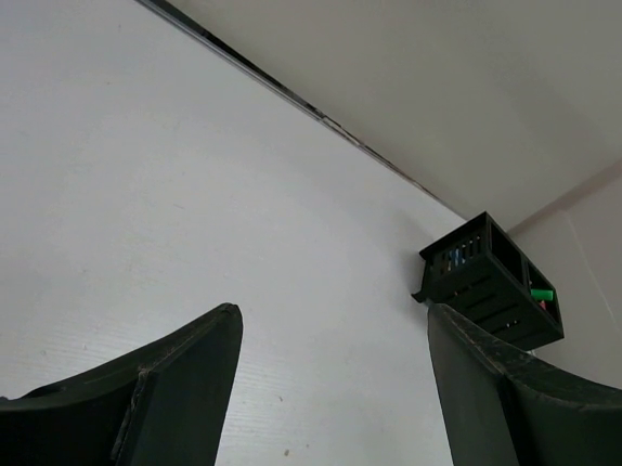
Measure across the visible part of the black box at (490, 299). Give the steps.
True span ≈ 21.5 cm
Endpoints: (437, 241), (535, 348)
Apparent span = √((535 − 437)² + (348 − 241)²) = 145 px
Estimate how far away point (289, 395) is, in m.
0.398
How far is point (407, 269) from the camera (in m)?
0.647
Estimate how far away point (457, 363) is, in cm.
10.8
